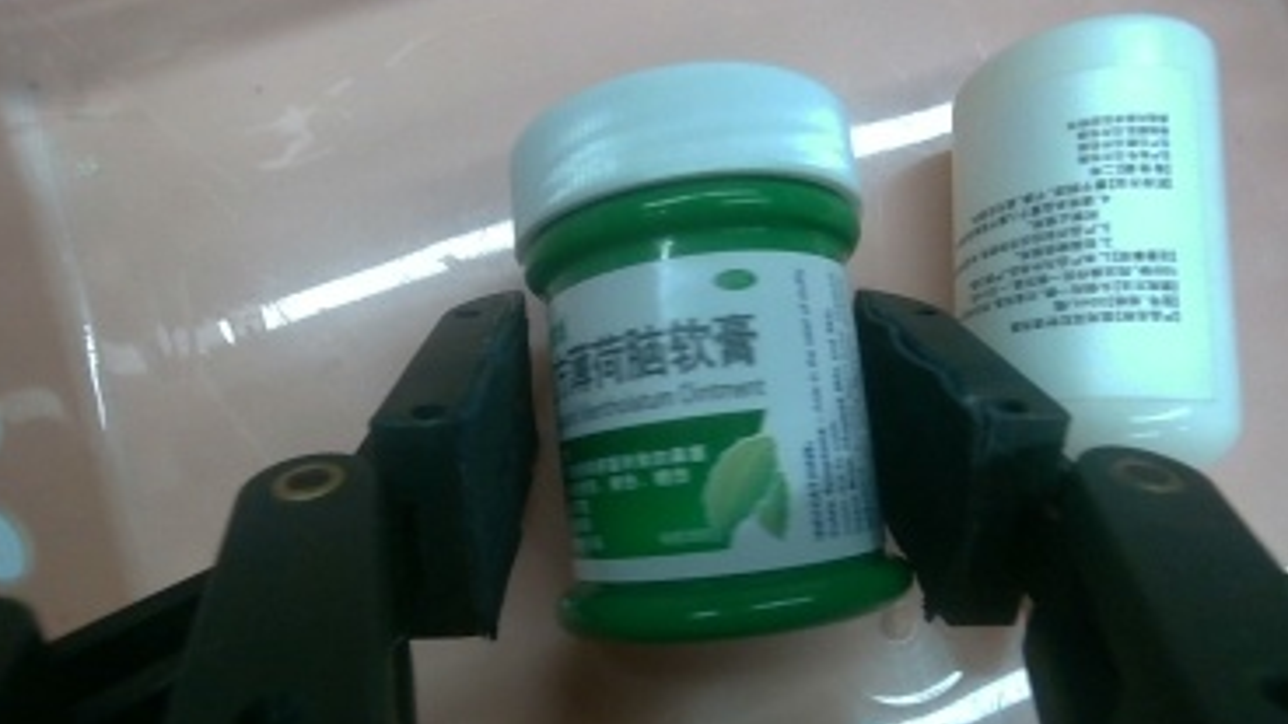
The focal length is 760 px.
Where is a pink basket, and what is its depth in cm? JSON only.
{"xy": [173, 194], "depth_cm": 11.0}
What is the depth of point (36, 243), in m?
0.11
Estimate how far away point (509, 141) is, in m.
0.11
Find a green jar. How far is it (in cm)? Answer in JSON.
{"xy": [705, 334], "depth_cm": 7.7}
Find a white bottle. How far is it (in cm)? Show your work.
Location: (1097, 229)
Opposite edges: (952, 253), (1228, 232)
Span in the image = √((1228 - 952)² + (253 - 232)²) = 277 px
Actual span ≈ 3.2 cm
Depth = focal length · actual span / span in the image = 760 · 3.2 / 277 = 8.8 cm
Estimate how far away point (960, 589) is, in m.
0.08
